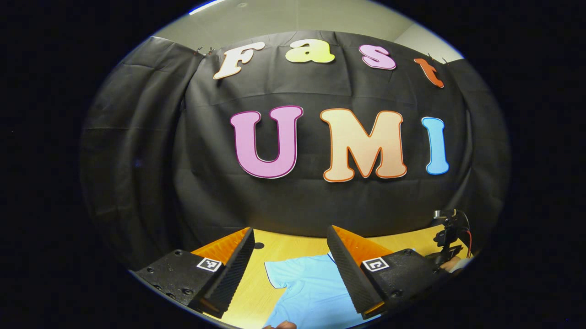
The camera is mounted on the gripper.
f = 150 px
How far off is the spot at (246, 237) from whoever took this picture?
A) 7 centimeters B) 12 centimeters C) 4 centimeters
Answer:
B)
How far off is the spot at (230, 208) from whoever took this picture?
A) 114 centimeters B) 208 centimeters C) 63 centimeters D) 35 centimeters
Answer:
C)
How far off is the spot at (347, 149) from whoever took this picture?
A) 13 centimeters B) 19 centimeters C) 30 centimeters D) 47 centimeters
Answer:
D)
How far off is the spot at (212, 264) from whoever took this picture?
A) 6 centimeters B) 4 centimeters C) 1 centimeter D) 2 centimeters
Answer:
A)
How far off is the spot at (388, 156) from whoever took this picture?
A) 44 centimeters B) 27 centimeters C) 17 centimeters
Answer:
A)
